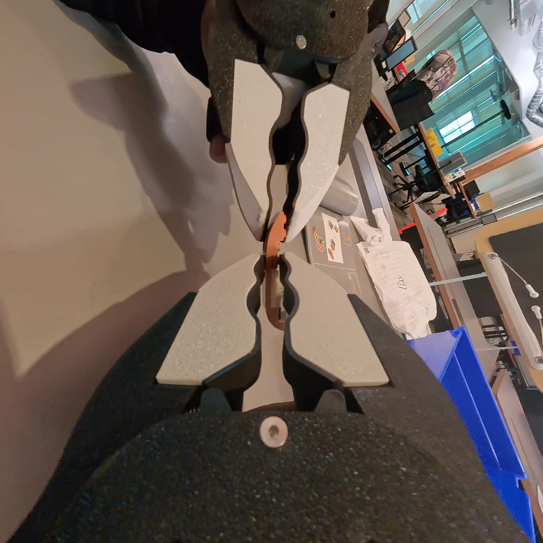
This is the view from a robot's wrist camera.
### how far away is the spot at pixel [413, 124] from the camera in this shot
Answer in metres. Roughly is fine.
2.6 metres

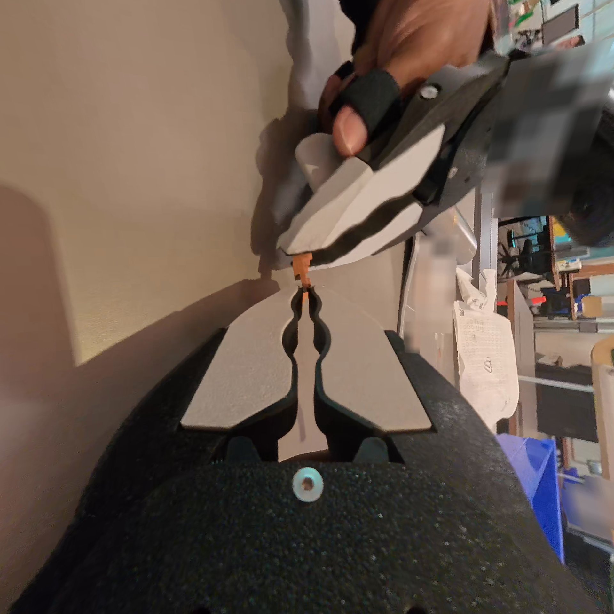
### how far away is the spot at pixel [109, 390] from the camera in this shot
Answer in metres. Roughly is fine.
0.1 metres

